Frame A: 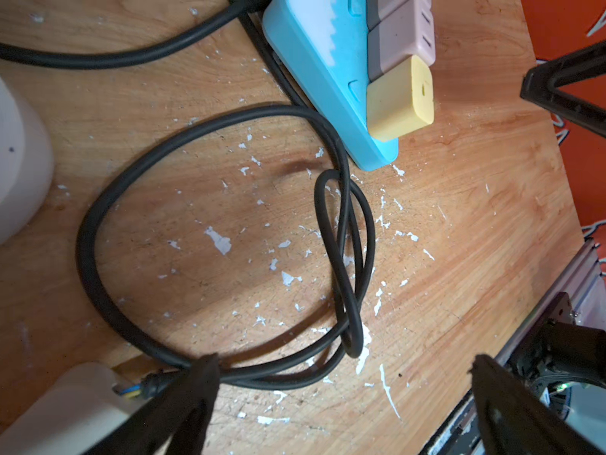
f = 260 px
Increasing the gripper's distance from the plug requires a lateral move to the left.
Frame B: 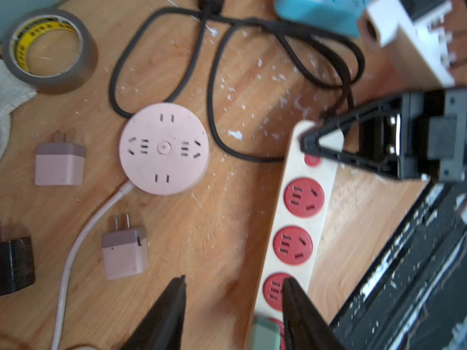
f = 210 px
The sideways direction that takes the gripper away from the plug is right.
